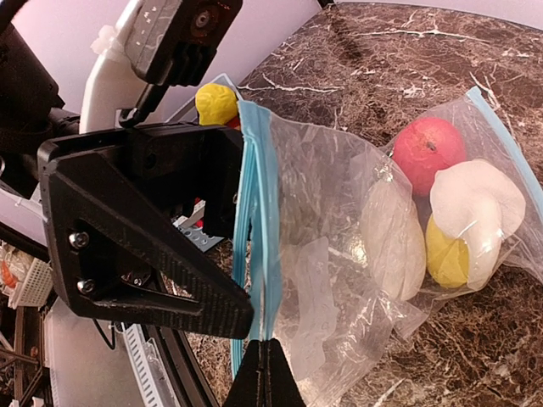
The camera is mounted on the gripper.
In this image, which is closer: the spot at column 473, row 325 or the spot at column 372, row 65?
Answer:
the spot at column 473, row 325
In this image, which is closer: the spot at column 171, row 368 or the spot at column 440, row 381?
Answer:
the spot at column 440, row 381
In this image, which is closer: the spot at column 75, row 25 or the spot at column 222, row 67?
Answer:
the spot at column 75, row 25
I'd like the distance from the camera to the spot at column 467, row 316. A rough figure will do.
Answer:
20 cm
